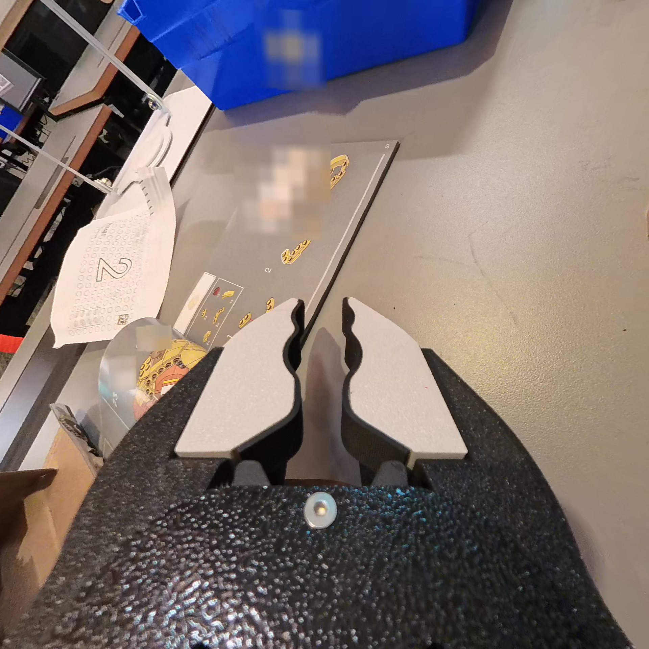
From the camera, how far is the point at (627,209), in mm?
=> 113
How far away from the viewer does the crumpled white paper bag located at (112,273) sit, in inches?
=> 11.6
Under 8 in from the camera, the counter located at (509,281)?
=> Yes
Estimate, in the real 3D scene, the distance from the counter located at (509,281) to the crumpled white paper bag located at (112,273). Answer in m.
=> 0.359
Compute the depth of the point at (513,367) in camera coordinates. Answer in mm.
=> 115
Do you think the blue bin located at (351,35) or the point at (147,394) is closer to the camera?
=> point at (147,394)
